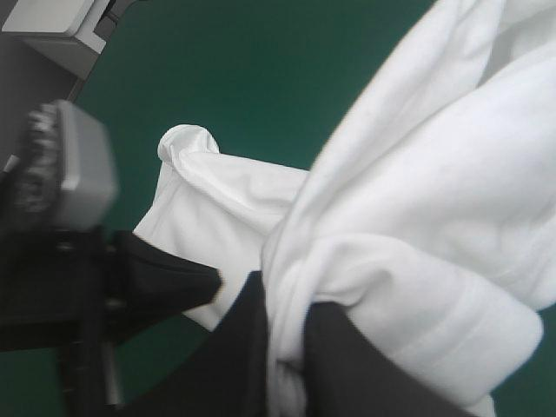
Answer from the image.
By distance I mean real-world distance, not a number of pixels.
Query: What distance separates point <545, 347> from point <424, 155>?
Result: Looks like 19.7cm.
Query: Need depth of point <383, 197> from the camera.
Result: It's 12.7cm away.
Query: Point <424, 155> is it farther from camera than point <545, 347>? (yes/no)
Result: no
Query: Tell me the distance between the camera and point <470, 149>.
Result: Maybe 13.0cm.
